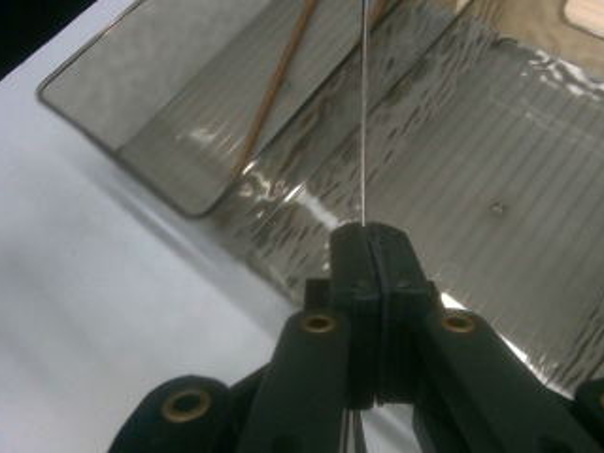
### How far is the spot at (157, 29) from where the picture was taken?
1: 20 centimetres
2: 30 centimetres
2

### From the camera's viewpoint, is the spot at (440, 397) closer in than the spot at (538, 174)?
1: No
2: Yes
2

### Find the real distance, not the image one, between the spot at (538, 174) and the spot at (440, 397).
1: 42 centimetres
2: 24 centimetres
2

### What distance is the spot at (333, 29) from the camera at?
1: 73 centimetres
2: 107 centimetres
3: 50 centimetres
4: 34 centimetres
4

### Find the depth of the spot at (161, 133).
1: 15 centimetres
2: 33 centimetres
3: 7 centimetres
2

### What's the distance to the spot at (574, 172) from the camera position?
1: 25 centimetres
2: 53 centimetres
1

